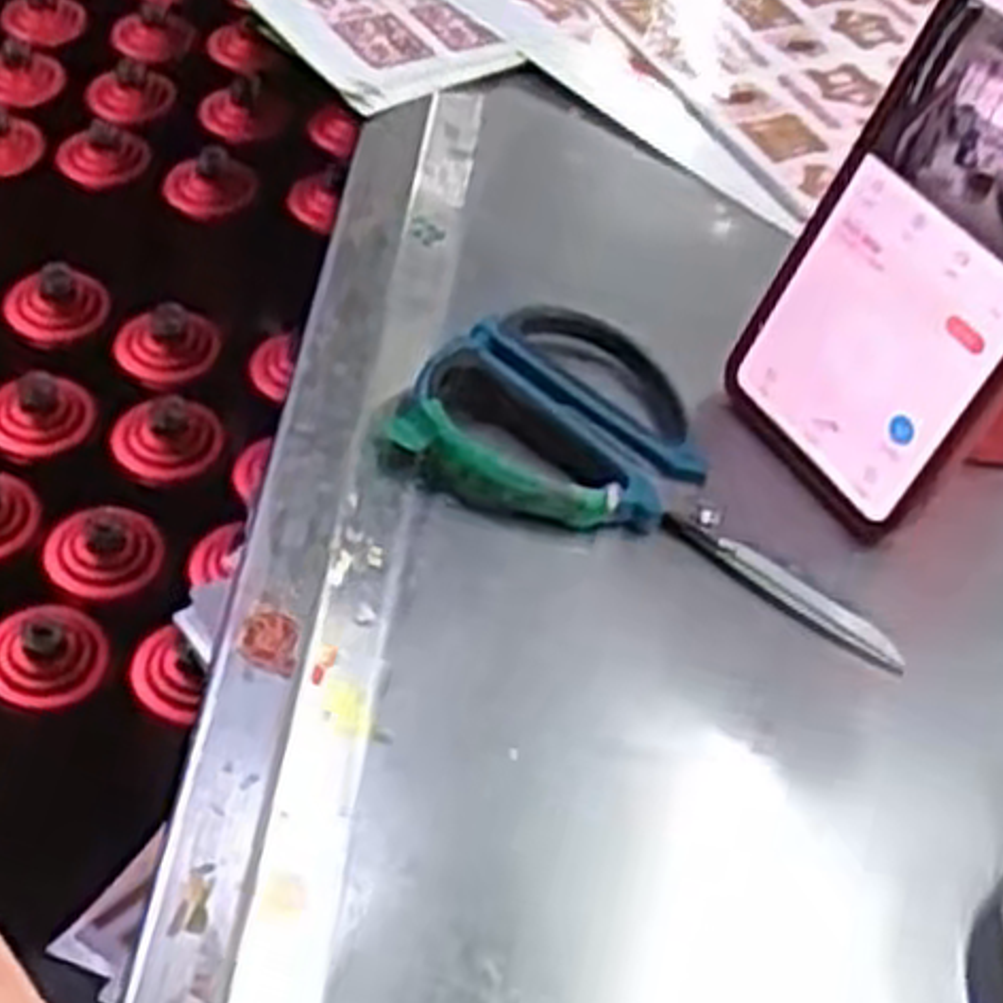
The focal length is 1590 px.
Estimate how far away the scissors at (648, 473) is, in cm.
49.6
